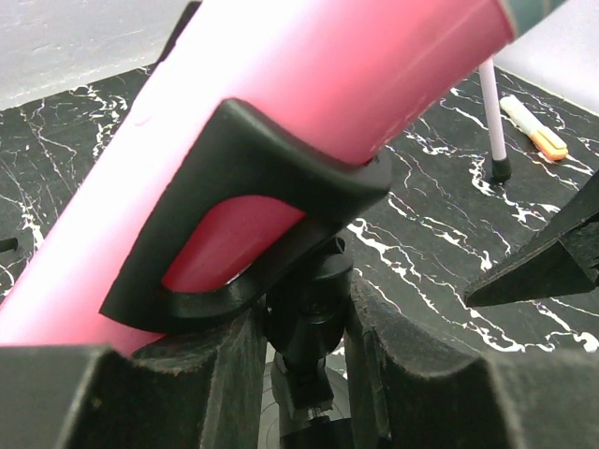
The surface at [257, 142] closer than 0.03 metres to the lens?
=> no
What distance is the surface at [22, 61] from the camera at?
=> 49.7 centimetres
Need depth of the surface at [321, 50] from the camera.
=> 6.3 centimetres
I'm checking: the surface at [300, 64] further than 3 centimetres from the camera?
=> yes
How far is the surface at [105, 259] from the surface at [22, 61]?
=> 55.2 centimetres
